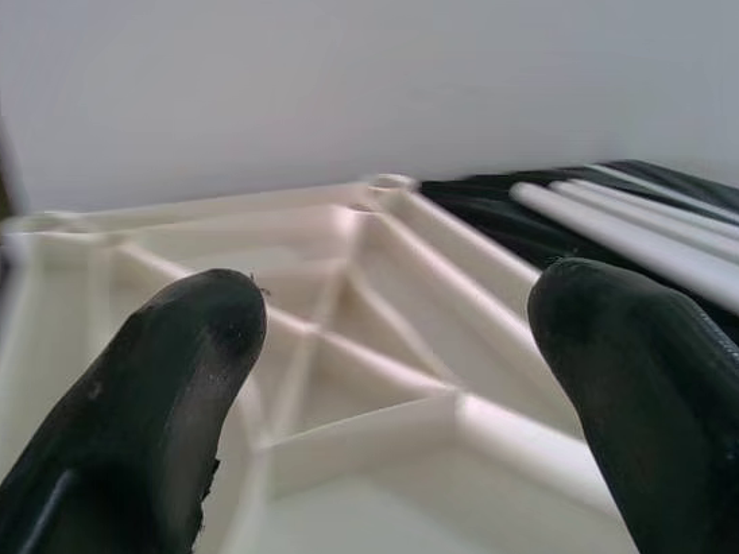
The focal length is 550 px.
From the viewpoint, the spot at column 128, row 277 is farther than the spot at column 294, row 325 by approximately 5 centimeters.
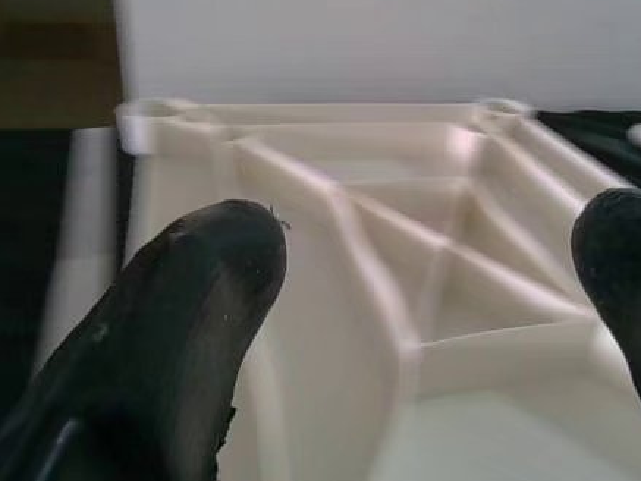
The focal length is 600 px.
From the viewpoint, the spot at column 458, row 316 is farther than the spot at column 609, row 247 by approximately 23 centimeters.
